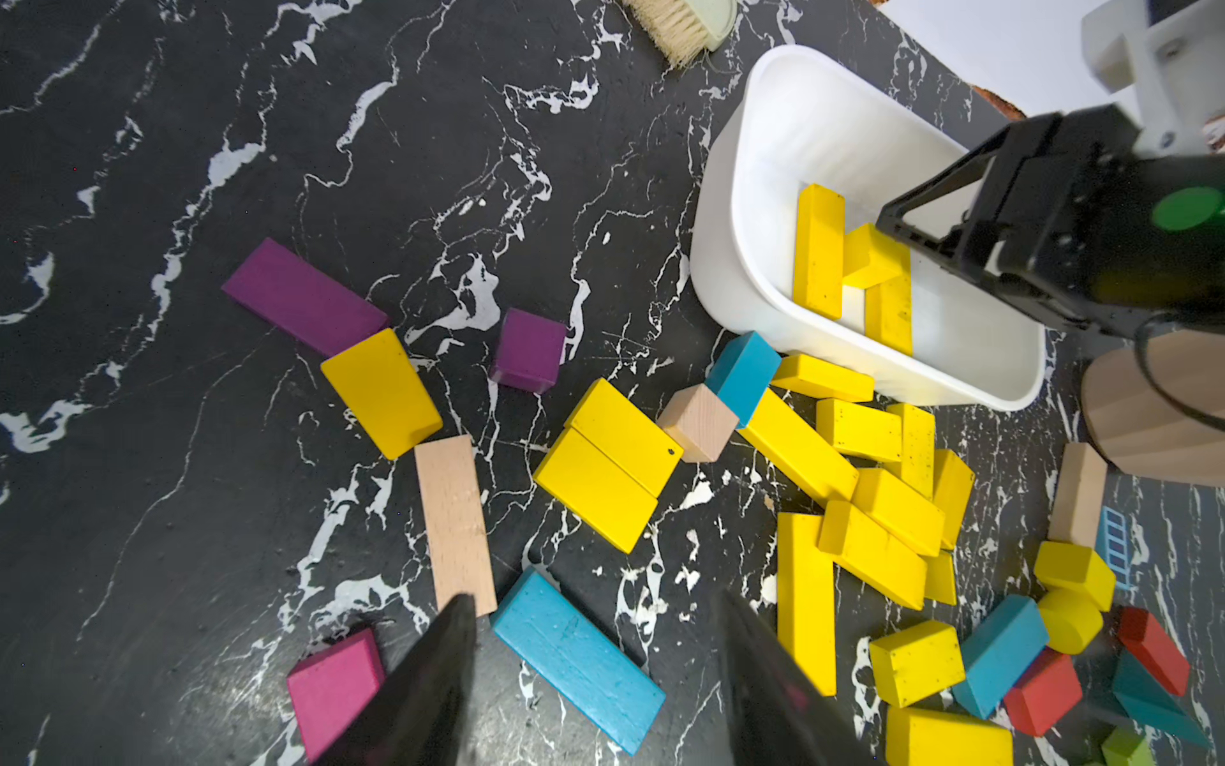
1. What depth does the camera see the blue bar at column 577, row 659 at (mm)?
198 mm.
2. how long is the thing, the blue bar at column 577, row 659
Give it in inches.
3.5 in.
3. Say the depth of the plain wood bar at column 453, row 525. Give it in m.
0.192 m.
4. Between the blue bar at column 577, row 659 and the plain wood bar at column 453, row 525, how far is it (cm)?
8.2 cm.
